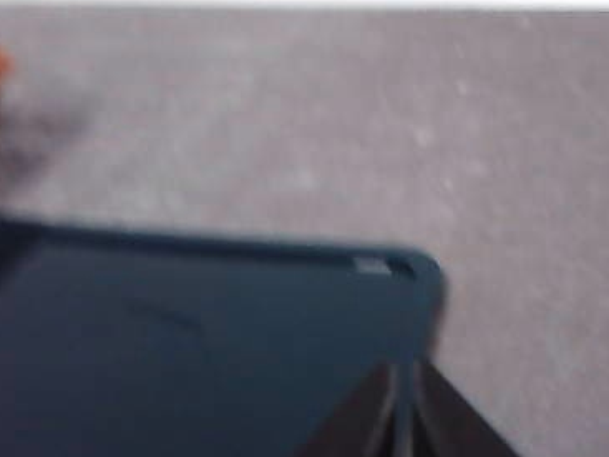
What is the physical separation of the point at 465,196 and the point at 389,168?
58 millimetres

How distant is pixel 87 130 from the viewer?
0.541m

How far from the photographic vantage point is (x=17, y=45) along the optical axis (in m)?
0.714

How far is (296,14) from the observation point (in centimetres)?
74.5

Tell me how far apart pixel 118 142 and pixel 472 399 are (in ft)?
1.060

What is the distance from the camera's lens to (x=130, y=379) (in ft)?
1.043

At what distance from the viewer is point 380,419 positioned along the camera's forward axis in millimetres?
99

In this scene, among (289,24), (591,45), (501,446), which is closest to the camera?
(501,446)

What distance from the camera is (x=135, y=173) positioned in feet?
1.572

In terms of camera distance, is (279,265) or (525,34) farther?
(525,34)

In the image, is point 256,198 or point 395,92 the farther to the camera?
point 395,92

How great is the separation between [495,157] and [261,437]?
0.823 ft

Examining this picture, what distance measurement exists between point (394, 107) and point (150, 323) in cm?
26.4

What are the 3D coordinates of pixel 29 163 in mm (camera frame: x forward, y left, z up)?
(504, 174, 42)

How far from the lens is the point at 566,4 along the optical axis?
68.2cm

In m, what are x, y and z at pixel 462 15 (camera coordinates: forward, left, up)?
(0.702, -0.151, 0.205)

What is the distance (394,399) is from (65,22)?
0.738 m

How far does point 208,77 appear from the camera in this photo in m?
0.612

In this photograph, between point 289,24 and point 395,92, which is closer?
point 395,92

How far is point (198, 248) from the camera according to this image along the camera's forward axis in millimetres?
395

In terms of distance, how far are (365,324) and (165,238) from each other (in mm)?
131

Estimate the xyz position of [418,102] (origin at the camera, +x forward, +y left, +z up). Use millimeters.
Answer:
(537, -83, 92)

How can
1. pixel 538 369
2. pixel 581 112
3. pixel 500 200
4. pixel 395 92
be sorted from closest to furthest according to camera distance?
pixel 538 369
pixel 500 200
pixel 581 112
pixel 395 92
